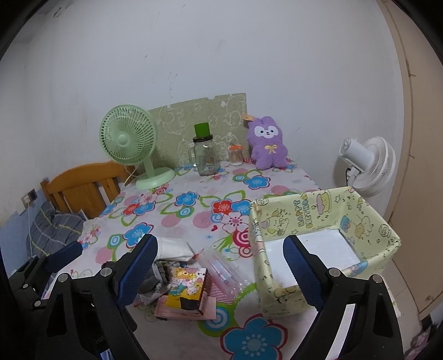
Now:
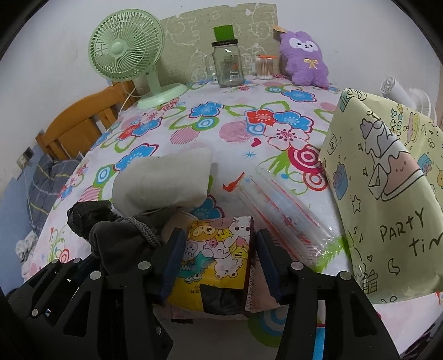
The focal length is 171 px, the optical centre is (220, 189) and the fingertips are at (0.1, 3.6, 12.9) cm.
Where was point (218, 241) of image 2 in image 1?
[189, 278]
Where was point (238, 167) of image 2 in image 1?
[200, 244]
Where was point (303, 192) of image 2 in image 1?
[236, 259]
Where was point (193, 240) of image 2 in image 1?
[177, 278]
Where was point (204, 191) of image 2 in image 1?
[181, 260]
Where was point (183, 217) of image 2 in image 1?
[173, 268]
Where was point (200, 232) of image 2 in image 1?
[181, 274]
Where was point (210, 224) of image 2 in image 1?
[186, 270]
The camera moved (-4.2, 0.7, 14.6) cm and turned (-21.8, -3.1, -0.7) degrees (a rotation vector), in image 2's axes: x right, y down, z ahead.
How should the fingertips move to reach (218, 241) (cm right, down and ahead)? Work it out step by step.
Match in image 1: (189, 278)
Lens distortion: too large to triangulate
Estimated depth ≈ 10.5 cm
Right of the camera = (x - centre x) * depth / focal length = (218 - 220) * 10.5 / 171 = -0.1 cm
Down from the camera = (y - centre y) * depth / focal length = (241 - 189) * 10.5 / 171 = 3.2 cm
Offset = (right, down, depth) - fingertips = (-0.1, 3.2, 10.5) - (0.1, 3.6, 12.9) = (-0.2, -0.4, -2.4) cm
Is that point where the fingertips would close? maybe
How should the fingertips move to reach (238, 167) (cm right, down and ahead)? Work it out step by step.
Match in image 1: (200, 244)
Lens distortion: small
Without the rotation = (200, 244) rotated by (21.8, 3.1, 0.7) degrees = (210, 177)
Shift in x = 210 - 238 = -28 px
Pixels from centre = 210 - 220 = -10 px
Depth = (focal length * move right - pixels from centre * move ahead) / shift = (171 * (-4.2) - (-10) * 14.6) / (-28) = (-718.2 - (-146)) / (-28) = -572.2 / (-28) = 20.4 cm
Right of the camera = (x - centre x) * depth / focal length = (238 - 220) * 20.4 / 171 = 2.1 cm
Down from the camera = (y - centre y) * depth / focal length = (167 - 189) * 20.4 / 171 = -2.6 cm
Offset = (right, down, depth) - fingertips = (2.1, -2.6, 20.4) - (0.1, 3.6, 12.9) = (2.0, -6.2, 7.5) cm
Is that point where the fingertips would close? no
